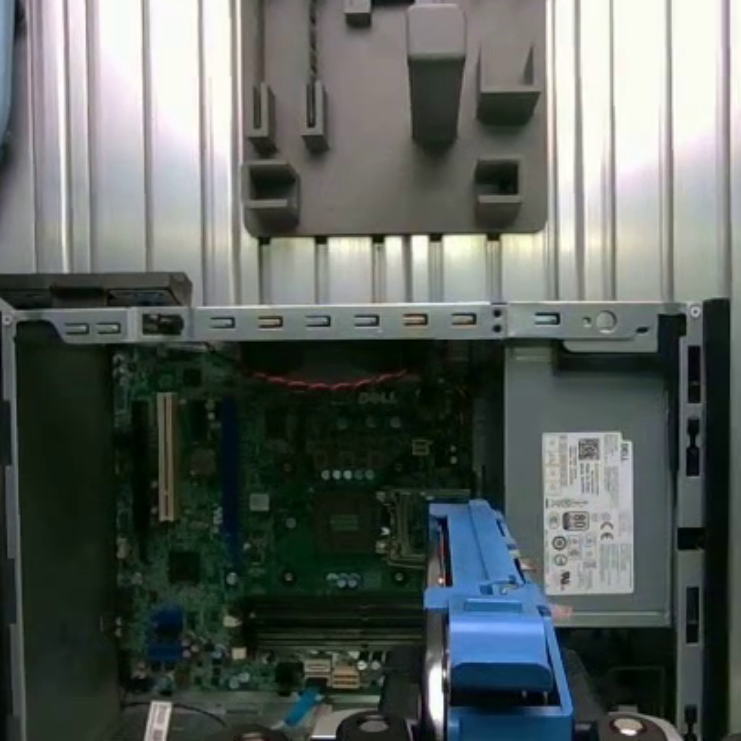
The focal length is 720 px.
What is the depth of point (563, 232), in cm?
49.8
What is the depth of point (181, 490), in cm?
48.7
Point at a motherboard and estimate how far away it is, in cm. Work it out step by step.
Pixel: (278, 484)
Opposite edges: (296, 356), (296, 690)
Size in the image = 690 - 356 = 334 px
Real size ≈ 22.7 cm
Distance = focal length * real size / size in the image = 720 * 22.7 / 334 = 48.9 cm
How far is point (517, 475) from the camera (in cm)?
34.4
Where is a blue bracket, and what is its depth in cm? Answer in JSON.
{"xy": [508, 718], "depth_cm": 11.5}
